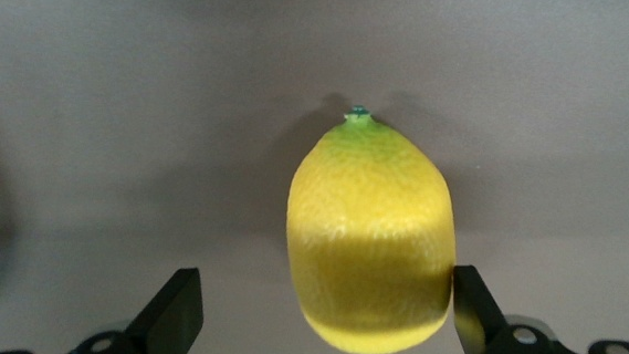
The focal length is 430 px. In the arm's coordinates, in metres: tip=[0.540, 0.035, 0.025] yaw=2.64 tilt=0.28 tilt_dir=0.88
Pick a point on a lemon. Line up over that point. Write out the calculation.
Lemon: pixel (370, 237)
Spot straight below the gripper: (328, 272)
Error right in the picture: about 0.017 m
Error up in the picture: about 0.036 m
Picture right, in the arm's axes = (cos(yaw), sin(yaw)) = (cos(2.64), sin(2.64)) = (-0.877, 0.481)
Picture up, in the arm's axes = (-sin(yaw), cos(yaw)) = (-0.481, -0.877)
Move = error right * picture right + error up * picture up = 0.017 * (-0.877, 0.481) + 0.036 * (-0.481, -0.877) = (-0.032, -0.023) m
New position = tip + move = (0.540, 0.035) + (-0.032, -0.023) = (0.508, 0.012) m
Length of the move = sqrt((-0.032)^2 + (-0.023)^2) = 0.039 m
Lined up to begin with (within 0.02 m)? 0.039 >= 0.02, so no
